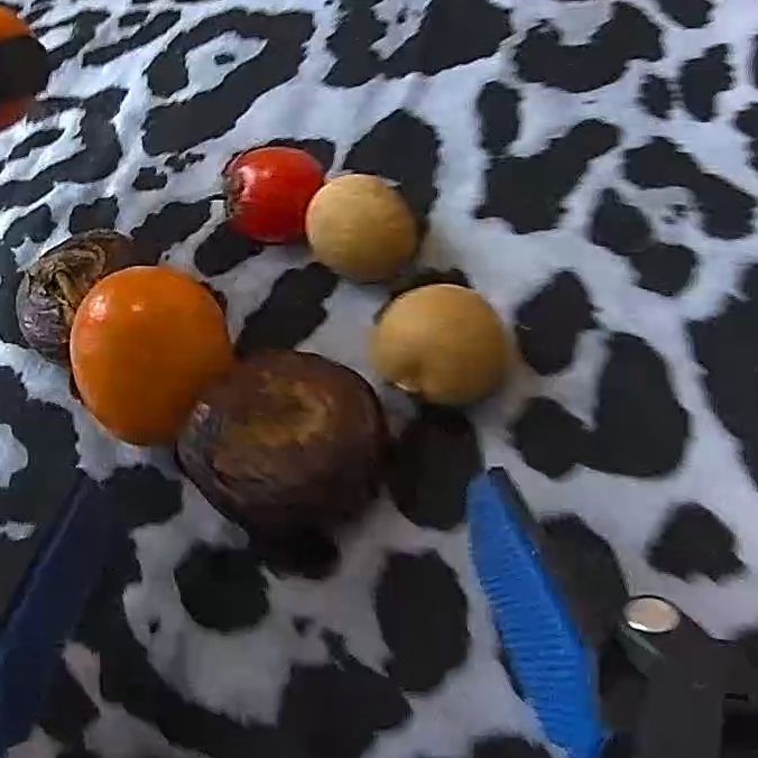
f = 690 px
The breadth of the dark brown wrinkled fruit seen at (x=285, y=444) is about 4.0 centimeters.
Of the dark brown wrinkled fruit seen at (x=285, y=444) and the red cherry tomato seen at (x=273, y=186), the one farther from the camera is the red cherry tomato.
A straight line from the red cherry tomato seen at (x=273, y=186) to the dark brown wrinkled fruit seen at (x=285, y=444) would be 7.6 centimeters long.
